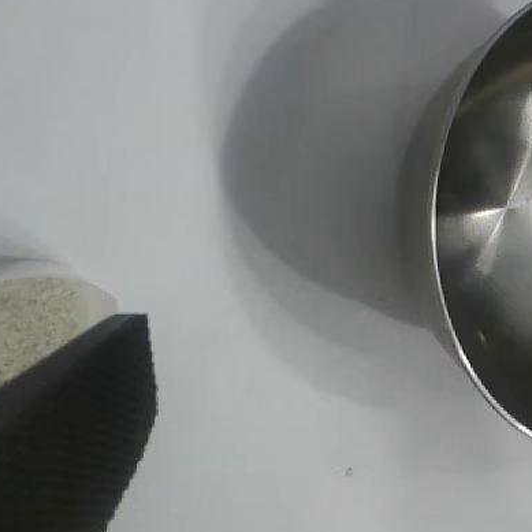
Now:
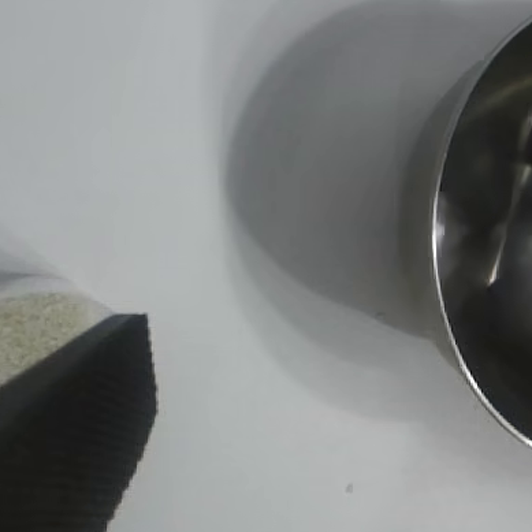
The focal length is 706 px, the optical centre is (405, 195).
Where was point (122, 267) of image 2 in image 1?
[119, 253]
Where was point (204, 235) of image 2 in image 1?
[201, 222]
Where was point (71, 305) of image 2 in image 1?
[69, 290]
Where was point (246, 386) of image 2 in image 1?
[244, 372]
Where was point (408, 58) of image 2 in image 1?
[406, 46]
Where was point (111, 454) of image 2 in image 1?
on the gripper
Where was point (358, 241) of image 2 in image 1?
[356, 229]
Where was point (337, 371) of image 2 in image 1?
[334, 358]
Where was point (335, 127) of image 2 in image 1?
[333, 115]
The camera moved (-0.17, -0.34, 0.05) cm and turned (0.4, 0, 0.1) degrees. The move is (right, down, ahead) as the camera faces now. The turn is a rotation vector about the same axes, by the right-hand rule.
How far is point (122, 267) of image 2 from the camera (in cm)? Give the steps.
Match in image 1: (119, 253)
Lens distortion: small
With the camera's turn undone = (119, 253) rotated by (-0.4, 0, -0.1) degrees = (119, 258)
Shift in y = 258 − 267 = -9 px, too small to triangulate
Depth by eye ≈ 31.4 cm
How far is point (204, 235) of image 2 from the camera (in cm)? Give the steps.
Match in image 1: (201, 222)
Lens distortion: small
With the camera's turn undone = (201, 222) rotated by (-0.4, 0, -0.1) degrees = (201, 227)
Shift in y = 227 − 235 = -8 px, too small to triangulate
Depth by eye ≈ 33.2 cm
